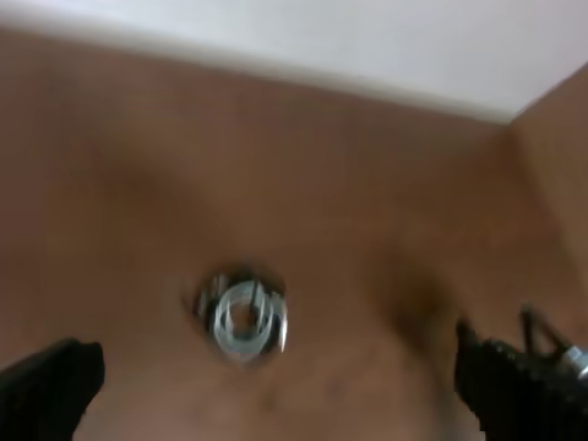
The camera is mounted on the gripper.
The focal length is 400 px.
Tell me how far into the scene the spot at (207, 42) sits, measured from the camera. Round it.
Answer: roughly 67 cm
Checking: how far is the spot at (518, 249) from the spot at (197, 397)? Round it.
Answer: roughly 73 cm
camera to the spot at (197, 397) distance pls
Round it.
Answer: roughly 48 cm
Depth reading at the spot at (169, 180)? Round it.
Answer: roughly 58 cm
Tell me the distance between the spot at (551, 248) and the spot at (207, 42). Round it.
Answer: roughly 86 cm
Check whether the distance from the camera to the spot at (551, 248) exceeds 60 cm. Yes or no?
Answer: yes
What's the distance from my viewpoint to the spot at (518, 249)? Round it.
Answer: roughly 87 cm
